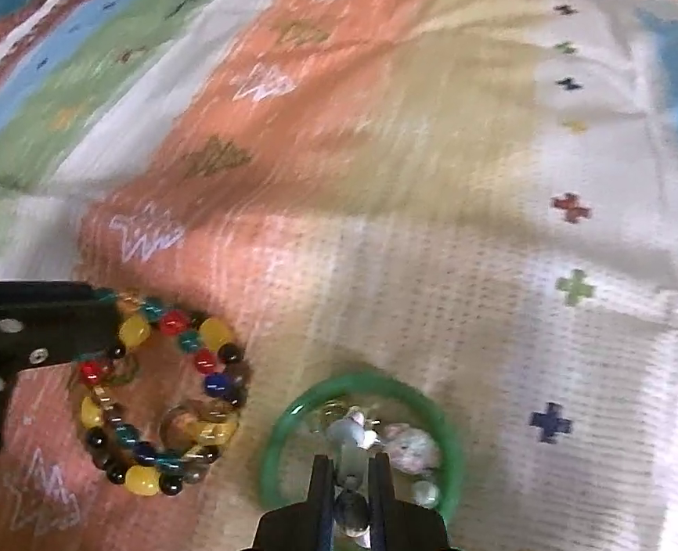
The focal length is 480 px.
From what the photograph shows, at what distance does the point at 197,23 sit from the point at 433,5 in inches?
7.50

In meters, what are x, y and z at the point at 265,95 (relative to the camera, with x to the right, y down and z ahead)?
(-0.046, -0.113, 0.285)

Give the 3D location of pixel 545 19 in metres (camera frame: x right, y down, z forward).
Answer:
(0.157, -0.211, 0.319)

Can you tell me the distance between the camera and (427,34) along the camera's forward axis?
0.314m

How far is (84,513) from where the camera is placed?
0.523 feet

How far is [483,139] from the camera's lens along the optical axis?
24.3 cm

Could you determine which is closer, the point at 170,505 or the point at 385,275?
the point at 170,505

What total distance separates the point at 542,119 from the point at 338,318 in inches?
6.65

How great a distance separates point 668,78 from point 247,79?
0.307m

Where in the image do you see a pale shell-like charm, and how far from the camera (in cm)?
(411, 445), 16.3 cm

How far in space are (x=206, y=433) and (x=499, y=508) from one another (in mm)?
114

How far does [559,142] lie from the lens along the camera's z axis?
239 millimetres

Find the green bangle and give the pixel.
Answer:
(359, 473)

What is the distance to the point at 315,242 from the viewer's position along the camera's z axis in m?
0.204

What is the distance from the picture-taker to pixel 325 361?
0.188 meters

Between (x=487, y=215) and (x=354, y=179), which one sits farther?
(x=354, y=179)

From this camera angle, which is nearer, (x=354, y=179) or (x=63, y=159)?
(x=354, y=179)

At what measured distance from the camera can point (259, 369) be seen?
18.9 centimetres

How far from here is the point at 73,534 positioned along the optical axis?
154 millimetres
